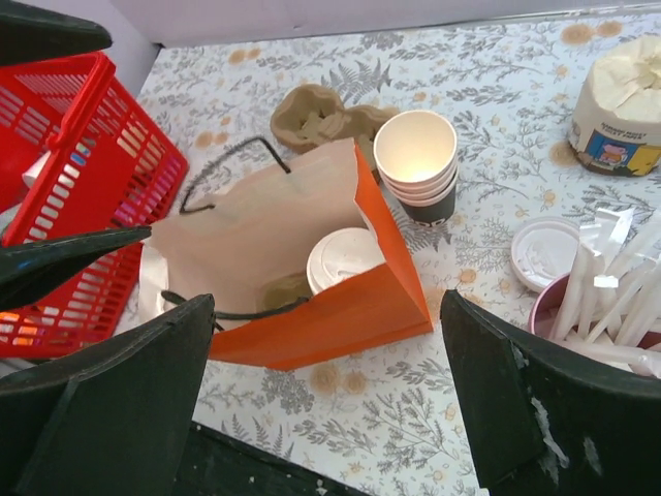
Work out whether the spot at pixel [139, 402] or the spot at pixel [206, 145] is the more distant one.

Between the spot at pixel [139, 402] and the spot at pixel [206, 145], the more distant from the lens is the spot at pixel [206, 145].

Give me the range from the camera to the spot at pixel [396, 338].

Measured from the camera, the spot at pixel [396, 338] is 49 centimeters away.

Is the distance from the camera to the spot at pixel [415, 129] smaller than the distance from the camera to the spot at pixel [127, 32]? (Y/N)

Y

